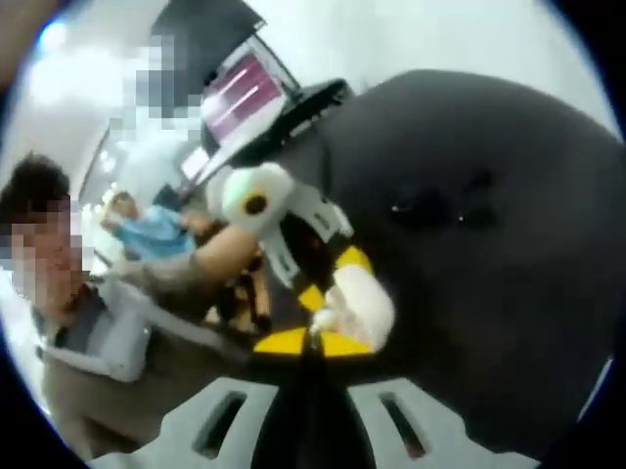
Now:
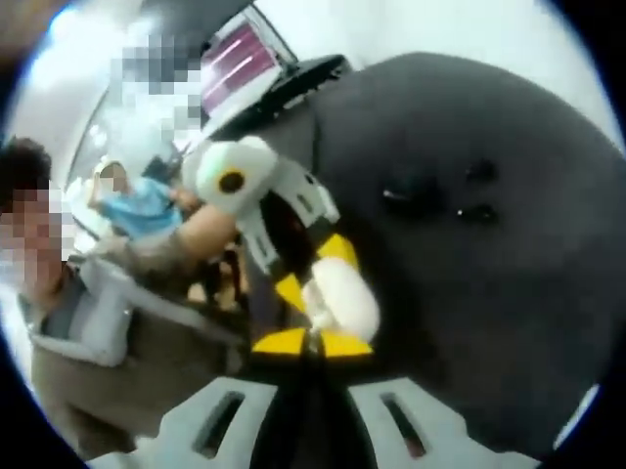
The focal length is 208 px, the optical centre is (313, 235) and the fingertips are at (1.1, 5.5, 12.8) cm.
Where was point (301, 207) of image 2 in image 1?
[319, 225]
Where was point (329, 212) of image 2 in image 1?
[343, 227]
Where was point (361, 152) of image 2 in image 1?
[368, 172]
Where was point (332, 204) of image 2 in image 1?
[346, 221]
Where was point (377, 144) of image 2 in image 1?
[382, 163]
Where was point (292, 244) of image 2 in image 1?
[312, 259]
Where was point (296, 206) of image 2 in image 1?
[315, 224]
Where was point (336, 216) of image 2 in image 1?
[351, 231]
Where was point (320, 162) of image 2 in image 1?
[331, 183]
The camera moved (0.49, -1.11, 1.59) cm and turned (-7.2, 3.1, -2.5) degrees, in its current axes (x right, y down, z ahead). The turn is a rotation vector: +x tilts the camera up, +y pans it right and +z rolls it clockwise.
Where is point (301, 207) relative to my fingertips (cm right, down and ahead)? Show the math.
Match in image 1: (319, 225)
Lens distortion: small
Without the rotation = (319, 225) rotated by (7.2, -3.1, 2.5) degrees = (309, 199)
Shift in x = 309 - 301 = 8 px, too small to triangulate
Depth by eye ≈ 17.3 cm
Right of the camera = (x - centre x) * depth / focal length = (301 - 313) * 17.3 / 208 = -1.0 cm
Down from the camera = (y - centre y) * depth / focal length = (207 - 235) * 17.3 / 208 = -2.3 cm
From the fingertips = (right, down, depth) - fingertips = (-1.0, -2.3, 17.3) - (1.1, 5.5, 12.8) = (-2.1, -7.8, 4.5) cm
Is that point where the fingertips would close? no
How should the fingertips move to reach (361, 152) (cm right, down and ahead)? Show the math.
Match in image 1: (368, 172)
Lens distortion: small
Without the rotation = (368, 172) rotated by (7.2, -3.1, 2.5) degrees = (362, 146)
Shift in y = 146 - 152 = -6 px, too small to triangulate
Depth by eye ≈ 26.0 cm
Right of the camera ≈ 6.5 cm
Down from the camera ≈ -11.2 cm
From the fingertips = (right, down, depth) - fingertips = (6.5, -11.2, 26.0) - (1.1, 5.5, 12.8) = (5.4, -16.7, 13.2) cm
Is that point where the fingertips would close? no
